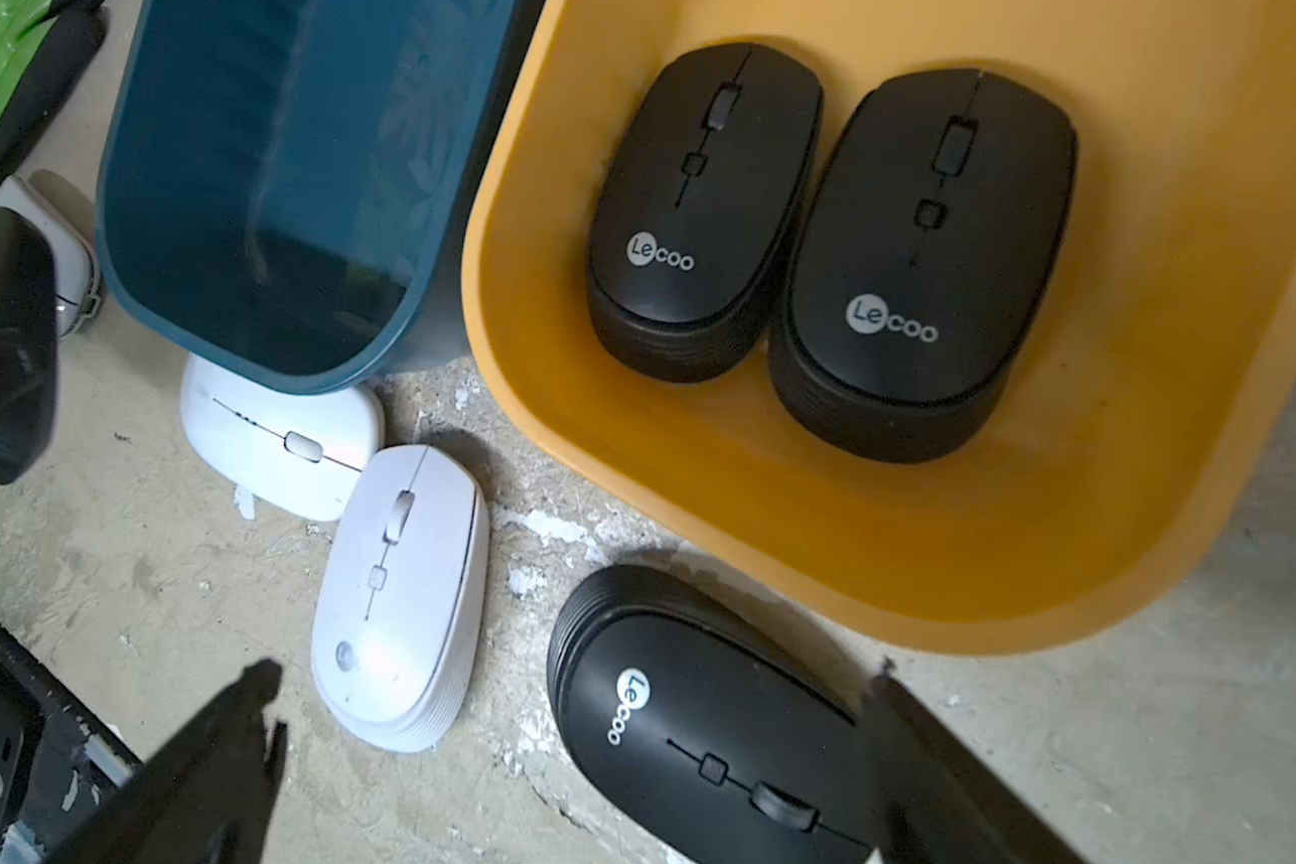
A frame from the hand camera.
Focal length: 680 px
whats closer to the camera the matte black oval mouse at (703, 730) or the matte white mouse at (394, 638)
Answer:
the matte black oval mouse
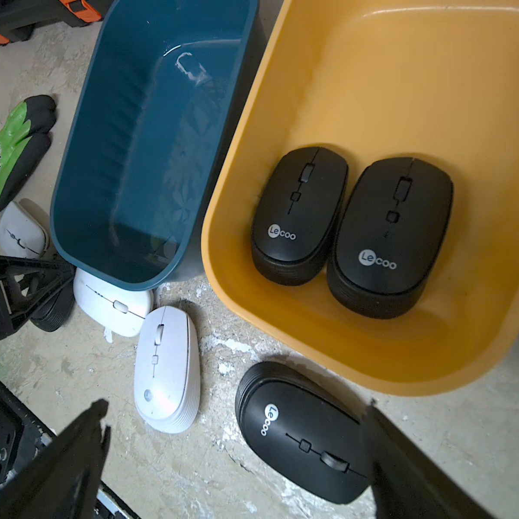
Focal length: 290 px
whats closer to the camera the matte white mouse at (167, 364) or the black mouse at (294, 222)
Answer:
the black mouse
